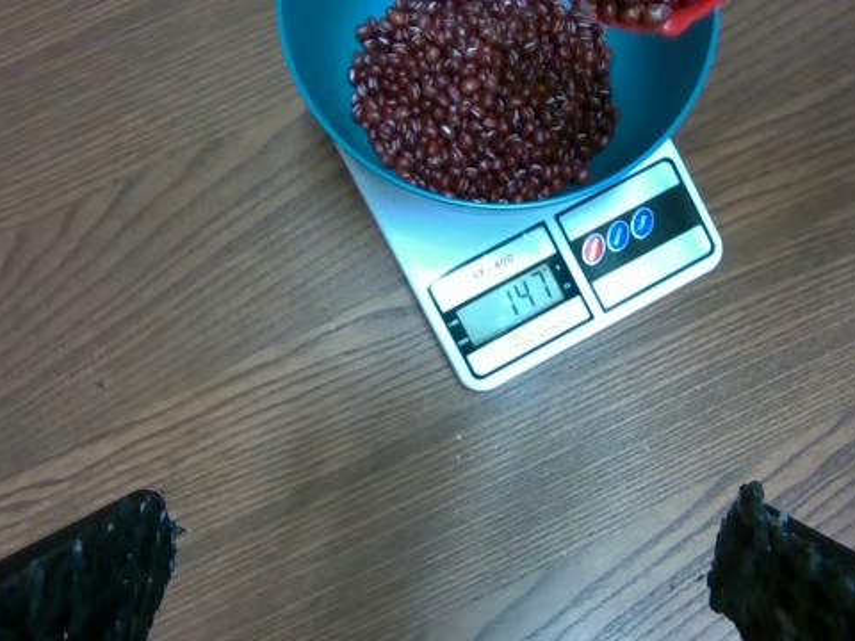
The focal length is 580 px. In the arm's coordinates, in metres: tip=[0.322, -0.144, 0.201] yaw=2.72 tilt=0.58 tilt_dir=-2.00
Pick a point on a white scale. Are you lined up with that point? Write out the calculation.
White scale: pixel (529, 276)
Spot straight below the gripper: (447, 435)
Gap right in the picture: about 0.040 m
Gap up in the picture: about 0.080 m
Picture right, in the arm's axes = (cos(yaw), sin(yaw)) = (cos(2.72), sin(2.72)) = (-0.912, 0.409)
Picture up, in the arm's axes = (-sin(yaw), cos(yaw)) = (-0.409, -0.912)
Move = gap right * picture right + gap up * picture up = 0.040 * (-0.912, 0.409) + 0.080 * (-0.409, -0.912) = (-0.069, -0.057) m
Target = tip + move = (0.322, -0.144) + (-0.069, -0.057) = (0.253, -0.201) m
Length of the move = sqrt((-0.069)^2 + (-0.057)^2) = 0.089 m
Lined up (within 0.02 m)? 0.089 >= 0.02, so no
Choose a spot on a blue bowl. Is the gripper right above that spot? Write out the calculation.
Blue bowl: pixel (659, 64)
Spot straight below the gripper: (447, 435)
Gap right in the picture: about 0.089 m
Gap up in the picture: about 0.164 m
Picture right, in the arm's axes = (cos(yaw), sin(yaw)) = (cos(2.72), sin(2.72)) = (-0.912, 0.409)
Picture up, in the arm's axes = (-sin(yaw), cos(yaw)) = (-0.409, -0.912)
Move = gap right * picture right + gap up * picture up = 0.089 * (-0.912, 0.409) + 0.164 * (-0.409, -0.912) = (-0.148, -0.113) m
Target = tip + move = (0.322, -0.144) + (-0.148, -0.113) = (0.174, -0.257) m
Length of the move = sqrt((-0.148)^2 + (-0.113)^2) = 0.186 m
Lined up (within 0.02 m)? 0.186 >= 0.02, so no
